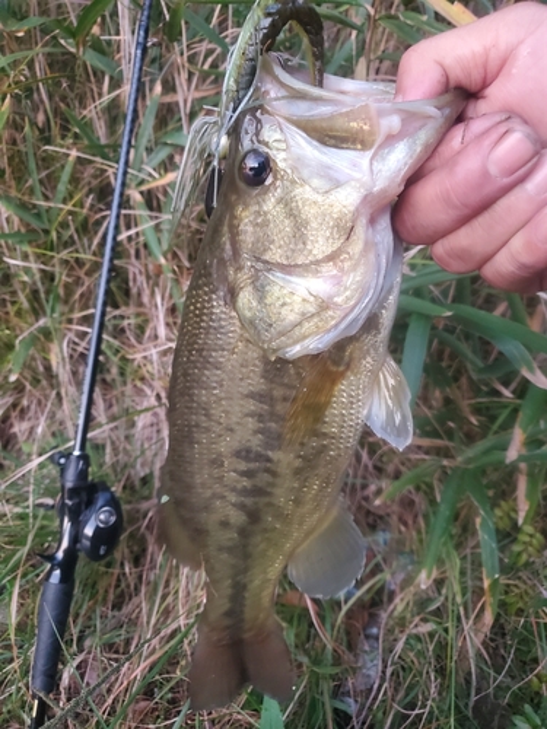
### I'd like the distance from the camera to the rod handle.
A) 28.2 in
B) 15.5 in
A

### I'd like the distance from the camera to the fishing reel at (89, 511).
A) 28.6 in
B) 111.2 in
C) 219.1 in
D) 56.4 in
A

